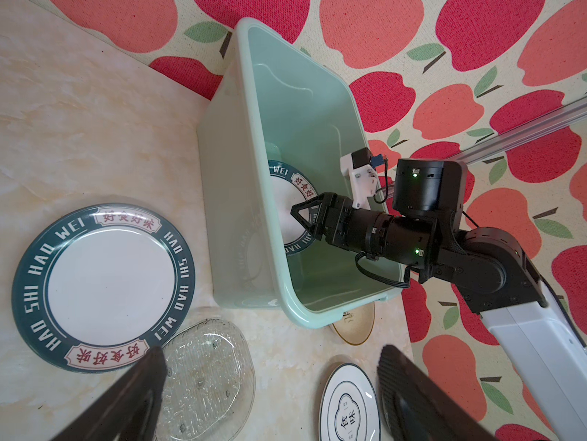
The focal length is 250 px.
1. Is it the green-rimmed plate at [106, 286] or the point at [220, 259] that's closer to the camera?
Looking at the green-rimmed plate at [106, 286] and the point at [220, 259], what sits nearer the lens is the green-rimmed plate at [106, 286].
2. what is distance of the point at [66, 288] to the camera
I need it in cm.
The range from the camera to the point at [66, 288] is 25.5 cm.
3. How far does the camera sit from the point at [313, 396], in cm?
The range from the camera to the point at [313, 396] is 44.9 cm.
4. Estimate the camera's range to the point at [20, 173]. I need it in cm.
Looking through the camera, the point at [20, 173] is about 25.3 cm away.
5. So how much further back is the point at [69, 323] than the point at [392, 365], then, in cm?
The extra depth of the point at [69, 323] over the point at [392, 365] is 15.9 cm.
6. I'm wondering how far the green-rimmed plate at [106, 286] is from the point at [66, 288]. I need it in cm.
The distance separating the point at [66, 288] and the green-rimmed plate at [106, 286] is roughly 3.7 cm.
